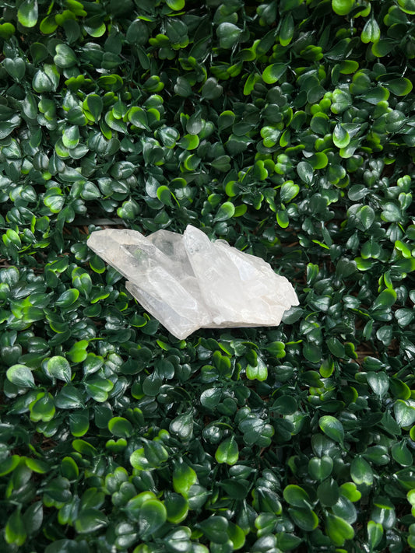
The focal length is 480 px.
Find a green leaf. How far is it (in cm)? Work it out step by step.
Pixel: (151, 517)
Edges: (142, 539), (157, 499)
Apparent size = sqrt((157 - 142)^2 + (539 - 499)^2) = 43 px
True size ≈ 1.8 cm
Depth = focal length * true size / apparent size = 480 * 1.8 / 43 = 20.1 cm
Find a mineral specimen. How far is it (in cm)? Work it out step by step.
Pixel: (195, 279)
Edges: (87, 243), (297, 304)
Apparent size = sqrt((297 - 87)^2 + (304 - 243)^2) = 219 px
True size ≈ 12.1 cm
Depth = focal length * true size / apparent size = 480 * 12.1 / 219 = 26.5 cm
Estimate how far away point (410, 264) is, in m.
0.266
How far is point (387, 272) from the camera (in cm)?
26.7
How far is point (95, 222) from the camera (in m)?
0.283
